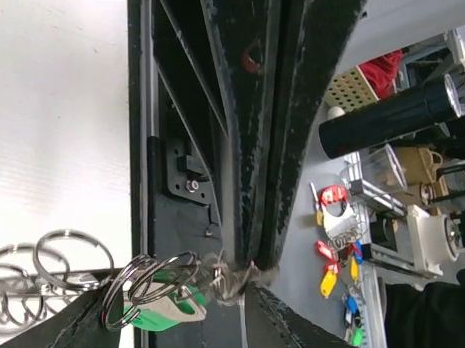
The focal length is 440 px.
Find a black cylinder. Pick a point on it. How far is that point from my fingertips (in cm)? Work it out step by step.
Where the fingertips would meet: at (182, 290), depth ~ 14.9 cm
Black cylinder: at (420, 107), depth ~ 65.3 cm
Ahead = object depth - fingertip depth = 65.3 - 14.9 = 50.4 cm
Right of the fingertips ~ 35.5 cm
Down from the fingertips ~ -21.4 cm
Distance = sqrt(ahead**2 + right**2 + down**2) = sqrt(50.4**2 + 35.5**2 + (-21.4)**2) = 65.3 cm
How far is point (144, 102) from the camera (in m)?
0.45
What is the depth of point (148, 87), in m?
0.46
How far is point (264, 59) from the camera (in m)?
0.09
